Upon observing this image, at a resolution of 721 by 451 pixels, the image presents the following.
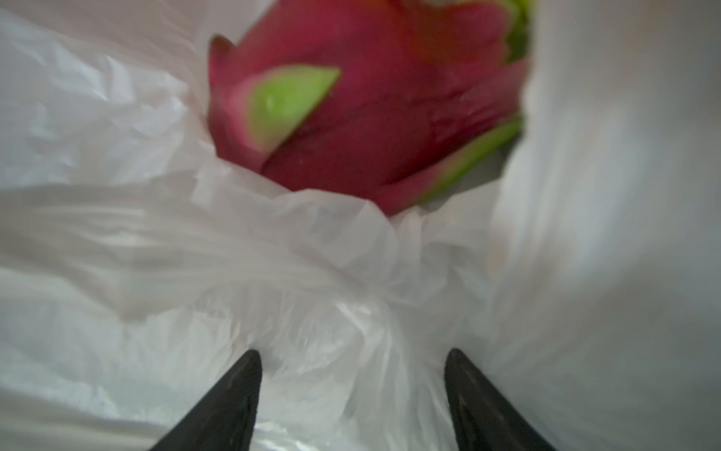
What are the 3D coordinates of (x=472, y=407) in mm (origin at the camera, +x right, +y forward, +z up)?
(34, 72, -50)

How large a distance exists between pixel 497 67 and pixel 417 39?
0.025 m

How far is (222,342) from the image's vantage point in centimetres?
9.8

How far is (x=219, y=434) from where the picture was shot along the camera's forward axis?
6.7cm

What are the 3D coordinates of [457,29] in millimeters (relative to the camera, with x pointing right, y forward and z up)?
(30, 72, 51)

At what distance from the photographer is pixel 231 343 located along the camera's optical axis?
0.096 metres

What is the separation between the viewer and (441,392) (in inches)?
3.19

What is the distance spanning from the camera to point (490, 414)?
65 millimetres

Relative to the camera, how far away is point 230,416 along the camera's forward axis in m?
0.072

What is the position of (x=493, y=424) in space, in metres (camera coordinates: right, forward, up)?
(0.036, 0.063, -0.048)

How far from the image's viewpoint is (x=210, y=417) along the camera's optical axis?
0.212 feet

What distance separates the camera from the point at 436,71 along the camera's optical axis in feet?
0.231

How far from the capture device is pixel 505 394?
0.070 metres
